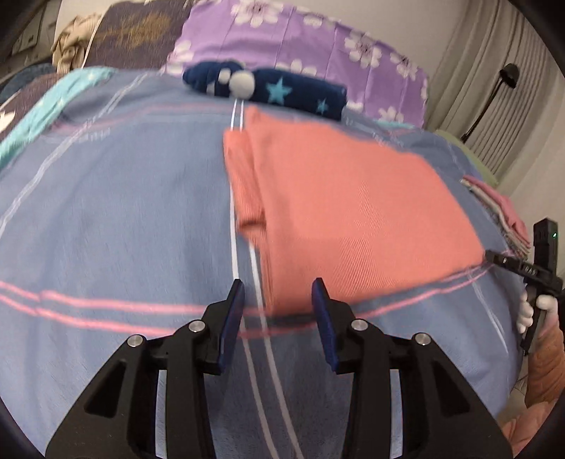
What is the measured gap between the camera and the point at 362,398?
0.043m

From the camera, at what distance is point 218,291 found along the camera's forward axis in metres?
0.124

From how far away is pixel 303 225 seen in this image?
16.1 centimetres

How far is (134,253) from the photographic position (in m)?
0.122

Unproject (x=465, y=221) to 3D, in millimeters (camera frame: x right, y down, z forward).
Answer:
(297, -14, 251)

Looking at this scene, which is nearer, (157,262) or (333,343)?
(333,343)

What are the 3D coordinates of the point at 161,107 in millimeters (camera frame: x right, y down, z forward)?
(-201, -209, 285)

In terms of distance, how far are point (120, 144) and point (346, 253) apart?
280mm

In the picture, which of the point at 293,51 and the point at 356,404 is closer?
the point at 356,404

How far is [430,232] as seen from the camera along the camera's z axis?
0.203 m

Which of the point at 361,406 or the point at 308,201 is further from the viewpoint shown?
the point at 308,201

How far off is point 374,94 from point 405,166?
94.1 centimetres

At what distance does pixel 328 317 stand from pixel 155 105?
40.7 centimetres

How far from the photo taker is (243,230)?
158 millimetres

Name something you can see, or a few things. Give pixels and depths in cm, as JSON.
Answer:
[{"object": "salmon-orange cloth", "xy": [346, 208], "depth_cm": 18.6}, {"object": "bed cover", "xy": [117, 211], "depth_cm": 13.9}]

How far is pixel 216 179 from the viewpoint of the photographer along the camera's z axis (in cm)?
19.1

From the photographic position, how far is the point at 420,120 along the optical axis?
1.032m

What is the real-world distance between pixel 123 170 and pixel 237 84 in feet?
1.060
